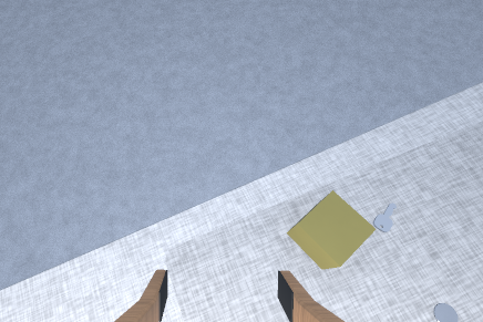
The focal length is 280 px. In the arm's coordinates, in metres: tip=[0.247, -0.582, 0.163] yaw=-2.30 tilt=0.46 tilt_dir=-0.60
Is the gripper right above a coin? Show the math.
Coin: pixel (445, 315)
Spot straight below the gripper: (223, 284)
Offset right in the picture ≈ 0.238 m
Offset up in the picture ≈ -0.030 m
Picture right, in the arm's axes = (cos(yaw), sin(yaw)) = (cos(-2.30), sin(-2.30)) = (-0.666, -0.746)
Picture up, in the arm's axes = (-sin(yaw), cos(yaw)) = (0.746, -0.666)
Move = offset right × picture right + offset up × picture up = 0.238 × (-0.666, -0.746) + (-0.030) × (0.746, -0.666) = (-0.181, -0.158) m
Goal = tip + move = (0.247, -0.582) + (-0.181, -0.158) = (0.066, -0.740) m
Length of the move = √((-0.181)² + (-0.158)²) = 0.240 m
Lined up (within 0.02 m)? 0.240 ≥ 0.02, so no
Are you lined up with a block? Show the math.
Block: pixel (331, 231)
Spot straight below the gripper: (223, 284)
Offset right in the picture ≈ 0.113 m
Offset up in the picture ≈ 0.050 m
Picture right, in the arm's axes = (cos(yaw), sin(yaw)) = (cos(-2.30), sin(-2.30)) = (-0.666, -0.746)
Picture up, in the arm's axes = (-sin(yaw), cos(yaw)) = (0.746, -0.666)
Move = offset right × picture right + offset up × picture up = 0.113 × (-0.666, -0.746) + 0.050 × (0.746, -0.666) = (-0.038, -0.118) m
Goal = tip + move = (0.247, -0.582) + (-0.038, -0.118) = (0.209, -0.700) m
Length of the move = √((-0.038)² + (-0.118)²) = 0.124 m
Lined up (within 0.02 m)? 0.124 ≥ 0.02, so no
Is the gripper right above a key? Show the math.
Key: pixel (384, 219)
Spot straight below the gripper: (223, 284)
Offset right in the picture ≈ 0.198 m
Offset up in the picture ≈ 0.074 m
Picture right, in the arm's axes = (cos(yaw), sin(yaw)) = (cos(-2.30), sin(-2.30)) = (-0.666, -0.746)
Picture up, in the arm's axes = (-sin(yaw), cos(yaw)) = (0.746, -0.666)
Move = offset right × picture right + offset up × picture up = 0.198 × (-0.666, -0.746) + 0.074 × (0.746, -0.666) = (-0.077, -0.197) m
Goal = tip + move = (0.247, -0.582) + (-0.077, -0.197) = (0.170, -0.779) m
Length of the move = √((-0.077)² + (-0.197)²) = 0.212 m
Lined up (within 0.02 m)? 0.212 ≥ 0.02, so no
